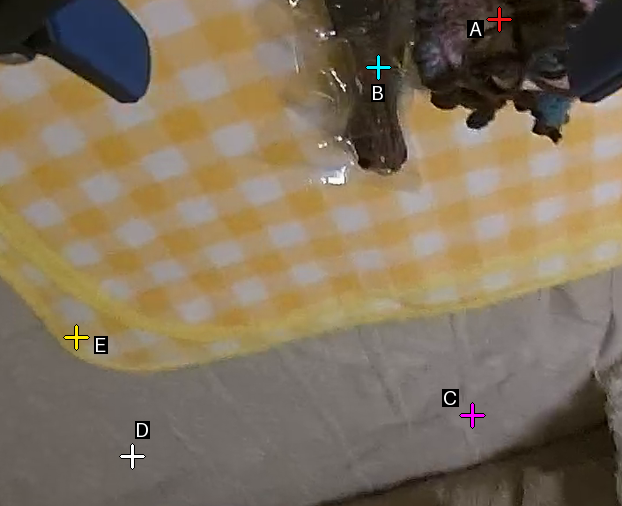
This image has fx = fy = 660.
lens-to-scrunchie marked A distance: 236 millimeters
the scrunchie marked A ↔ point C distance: 477 millimeters
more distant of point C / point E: point C
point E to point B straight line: 283 millimeters
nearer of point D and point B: point B
